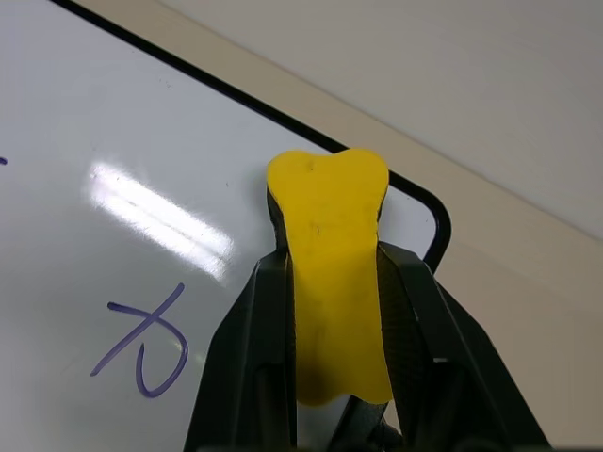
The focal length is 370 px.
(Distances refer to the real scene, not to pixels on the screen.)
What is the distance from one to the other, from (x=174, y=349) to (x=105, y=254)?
39mm

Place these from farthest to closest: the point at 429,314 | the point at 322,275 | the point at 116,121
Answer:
1. the point at 116,121
2. the point at 322,275
3. the point at 429,314

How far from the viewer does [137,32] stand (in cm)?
14.9

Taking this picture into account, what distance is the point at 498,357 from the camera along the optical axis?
0.07 m

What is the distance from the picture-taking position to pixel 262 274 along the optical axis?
0.08m

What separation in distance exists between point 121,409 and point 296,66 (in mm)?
144

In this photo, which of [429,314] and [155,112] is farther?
[155,112]

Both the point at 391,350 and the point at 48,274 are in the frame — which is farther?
the point at 48,274

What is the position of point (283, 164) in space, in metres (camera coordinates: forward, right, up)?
(0.110, -0.004, 0.018)

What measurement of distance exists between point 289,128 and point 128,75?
0.07 meters

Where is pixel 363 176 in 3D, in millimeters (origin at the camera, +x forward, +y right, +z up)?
(110, 20, 15)

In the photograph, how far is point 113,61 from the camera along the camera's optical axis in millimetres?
142

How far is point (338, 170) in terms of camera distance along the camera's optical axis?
0.11 metres

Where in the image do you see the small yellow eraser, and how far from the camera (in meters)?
[330, 274], 0.098 meters

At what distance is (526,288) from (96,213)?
0.531 ft

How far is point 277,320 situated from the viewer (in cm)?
6.8

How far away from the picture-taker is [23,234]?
12.4cm

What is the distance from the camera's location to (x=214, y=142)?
0.14 m
